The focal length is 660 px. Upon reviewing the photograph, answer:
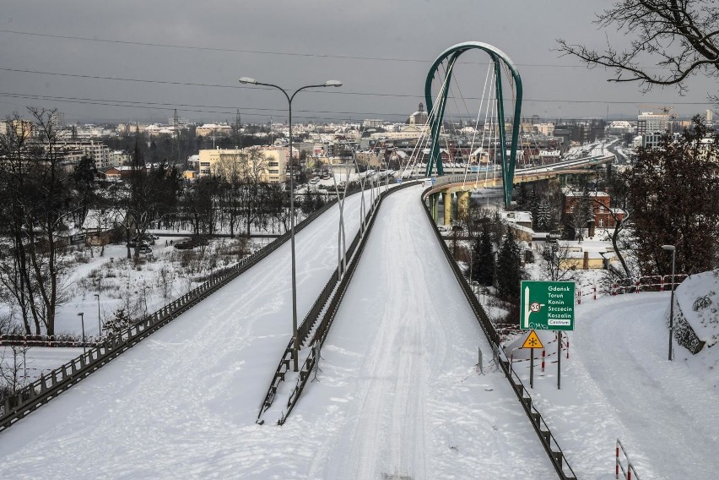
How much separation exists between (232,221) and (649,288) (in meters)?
49.8

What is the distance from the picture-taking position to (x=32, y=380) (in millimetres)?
25688

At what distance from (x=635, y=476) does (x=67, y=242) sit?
203ft

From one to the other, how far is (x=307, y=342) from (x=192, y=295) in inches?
300

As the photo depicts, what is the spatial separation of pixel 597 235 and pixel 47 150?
2266 inches

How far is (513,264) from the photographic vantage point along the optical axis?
2005 inches

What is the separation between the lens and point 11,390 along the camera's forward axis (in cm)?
2525

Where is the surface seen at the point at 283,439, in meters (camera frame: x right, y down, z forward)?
(-1.69, 4.41, 14.65)

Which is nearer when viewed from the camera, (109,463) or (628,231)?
(109,463)

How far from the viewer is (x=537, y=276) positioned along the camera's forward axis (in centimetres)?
5484

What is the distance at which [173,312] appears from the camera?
80.7 feet

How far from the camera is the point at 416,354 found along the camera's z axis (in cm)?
2055

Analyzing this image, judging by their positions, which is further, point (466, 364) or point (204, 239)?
point (204, 239)

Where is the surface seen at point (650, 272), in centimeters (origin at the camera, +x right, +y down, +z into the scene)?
(1437, 161, 3278)

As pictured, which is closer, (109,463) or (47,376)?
(109,463)

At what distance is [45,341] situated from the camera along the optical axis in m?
28.8

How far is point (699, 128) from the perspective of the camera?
103 feet

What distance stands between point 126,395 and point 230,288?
517 inches

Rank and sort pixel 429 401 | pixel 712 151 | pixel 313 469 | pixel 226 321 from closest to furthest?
1. pixel 313 469
2. pixel 429 401
3. pixel 226 321
4. pixel 712 151

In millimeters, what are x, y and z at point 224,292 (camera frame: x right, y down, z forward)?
(-5922, 2320, 29188)

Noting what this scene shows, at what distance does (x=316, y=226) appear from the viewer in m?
53.7

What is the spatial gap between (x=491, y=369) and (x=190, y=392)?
8450 mm

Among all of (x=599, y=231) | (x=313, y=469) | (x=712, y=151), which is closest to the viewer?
(x=313, y=469)
